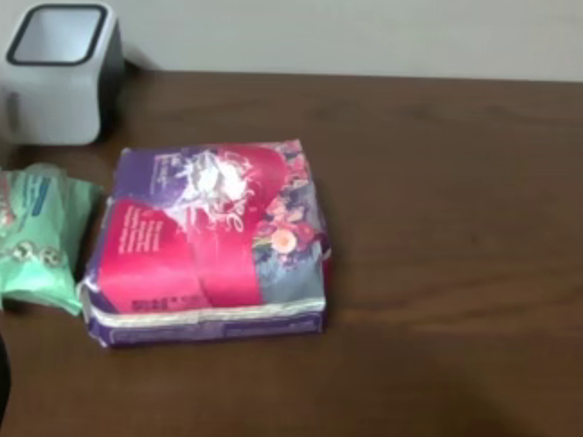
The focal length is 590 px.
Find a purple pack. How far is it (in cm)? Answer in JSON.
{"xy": [211, 245], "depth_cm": 29.2}
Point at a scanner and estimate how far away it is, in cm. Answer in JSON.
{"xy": [60, 63], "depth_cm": 46.4}
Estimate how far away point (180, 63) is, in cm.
60.9
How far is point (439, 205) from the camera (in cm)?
41.6
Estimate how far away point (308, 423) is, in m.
0.268
